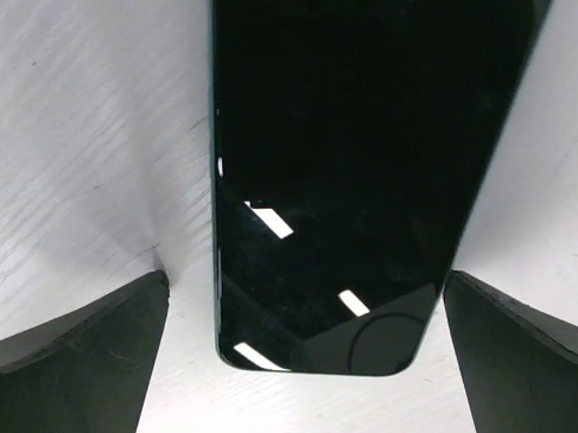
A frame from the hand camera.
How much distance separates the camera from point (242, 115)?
11.3 cm
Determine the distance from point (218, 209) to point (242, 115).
2.9 cm
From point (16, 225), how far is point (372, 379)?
13.7 cm
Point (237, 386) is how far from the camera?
18.7 cm
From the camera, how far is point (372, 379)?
18.4 cm
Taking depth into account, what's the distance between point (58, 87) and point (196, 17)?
4.0 cm
